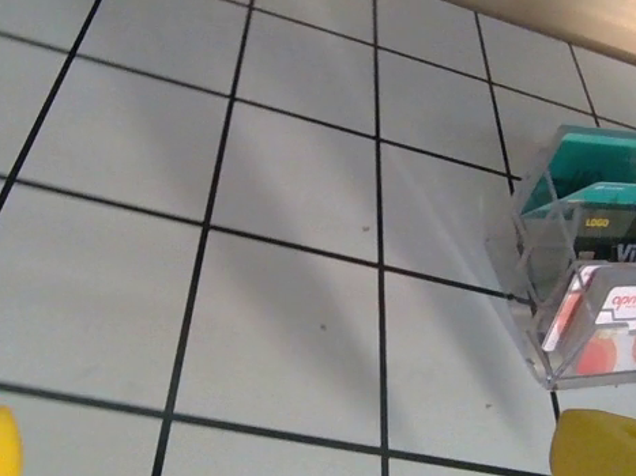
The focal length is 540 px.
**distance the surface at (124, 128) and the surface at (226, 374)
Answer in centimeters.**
Roughly 15.1 cm

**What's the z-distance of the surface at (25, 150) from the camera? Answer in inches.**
Roughly 10.5 in

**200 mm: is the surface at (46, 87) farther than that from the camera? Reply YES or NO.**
YES

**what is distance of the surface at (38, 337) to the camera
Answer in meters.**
Roughly 0.221 m

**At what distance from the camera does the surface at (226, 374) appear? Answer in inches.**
Roughly 9.5 in

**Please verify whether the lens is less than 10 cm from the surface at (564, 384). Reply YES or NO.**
NO

